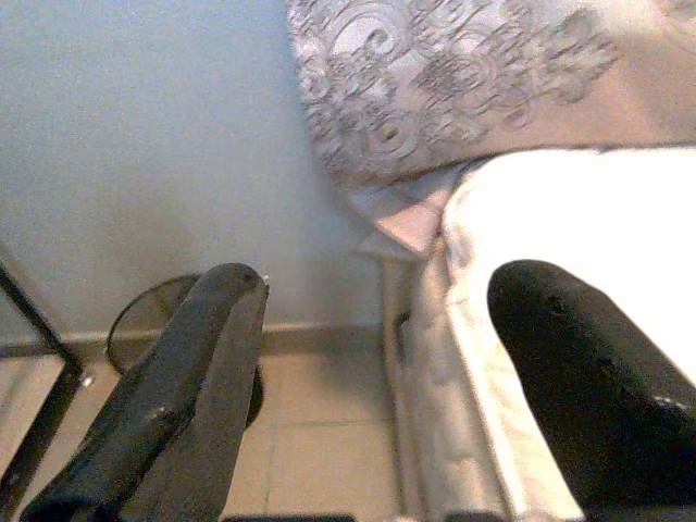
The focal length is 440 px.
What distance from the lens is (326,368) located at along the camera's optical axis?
94.0 centimetres

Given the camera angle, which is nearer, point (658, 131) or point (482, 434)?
point (482, 434)

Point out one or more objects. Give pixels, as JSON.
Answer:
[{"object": "bin", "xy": [163, 315]}]

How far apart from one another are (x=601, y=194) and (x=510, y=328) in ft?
1.037

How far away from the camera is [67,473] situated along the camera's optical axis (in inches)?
2.06

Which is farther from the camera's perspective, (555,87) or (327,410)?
(327,410)

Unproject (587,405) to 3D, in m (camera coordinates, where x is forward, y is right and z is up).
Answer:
(0.072, 0.039, -0.024)

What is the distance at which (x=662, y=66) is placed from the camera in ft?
1.188

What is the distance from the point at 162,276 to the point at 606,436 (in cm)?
88.8

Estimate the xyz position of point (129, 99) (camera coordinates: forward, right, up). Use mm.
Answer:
(632, -316, 229)

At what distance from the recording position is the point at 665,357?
6.7cm

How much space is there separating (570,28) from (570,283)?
0.354m

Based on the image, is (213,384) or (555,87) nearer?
(213,384)

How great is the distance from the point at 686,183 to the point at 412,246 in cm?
23.7

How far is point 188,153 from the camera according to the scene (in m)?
0.686

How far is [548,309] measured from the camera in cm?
8.2

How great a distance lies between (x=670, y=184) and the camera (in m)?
0.352

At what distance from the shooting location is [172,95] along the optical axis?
2.056 feet
